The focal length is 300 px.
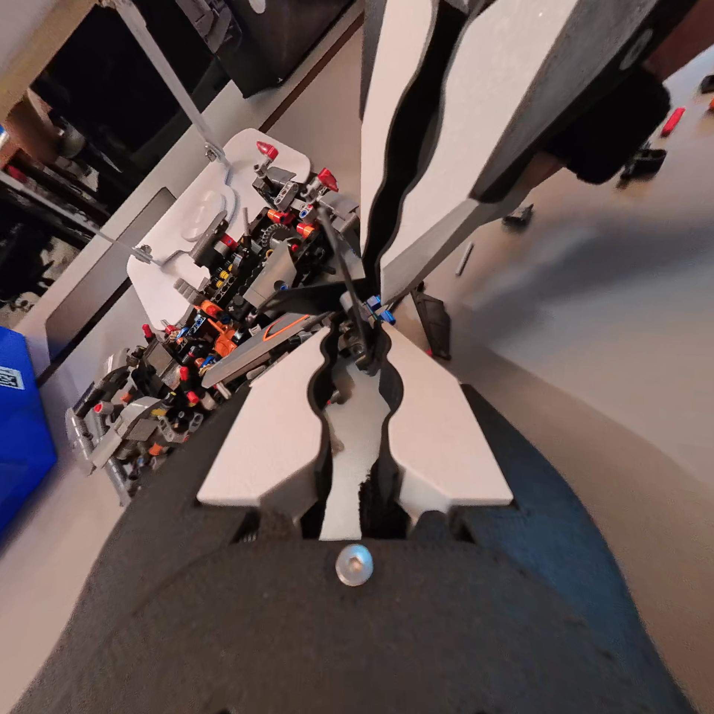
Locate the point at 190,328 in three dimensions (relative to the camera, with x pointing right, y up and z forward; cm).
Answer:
(-12.3, 2.1, 22.1)

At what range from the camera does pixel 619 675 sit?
1.52 inches

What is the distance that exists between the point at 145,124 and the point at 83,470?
3.410ft

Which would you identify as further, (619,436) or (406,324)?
(406,324)

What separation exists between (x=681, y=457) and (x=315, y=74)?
1.506 feet

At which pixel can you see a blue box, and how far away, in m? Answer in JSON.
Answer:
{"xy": [19, 417], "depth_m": 0.306}

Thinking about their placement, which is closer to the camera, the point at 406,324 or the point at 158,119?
the point at 406,324

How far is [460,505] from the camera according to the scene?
62 mm

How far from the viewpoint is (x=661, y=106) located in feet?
0.249

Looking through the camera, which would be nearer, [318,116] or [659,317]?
[659,317]

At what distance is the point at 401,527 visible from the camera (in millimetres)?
154

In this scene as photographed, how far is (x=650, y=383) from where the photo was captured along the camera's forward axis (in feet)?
0.443

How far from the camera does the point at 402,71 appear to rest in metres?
0.094

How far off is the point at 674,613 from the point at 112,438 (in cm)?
28.6

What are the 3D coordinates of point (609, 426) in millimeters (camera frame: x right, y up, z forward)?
(115, -31, 136)

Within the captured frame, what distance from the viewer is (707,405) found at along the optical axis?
0.125 m

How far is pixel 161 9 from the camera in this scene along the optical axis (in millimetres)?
739
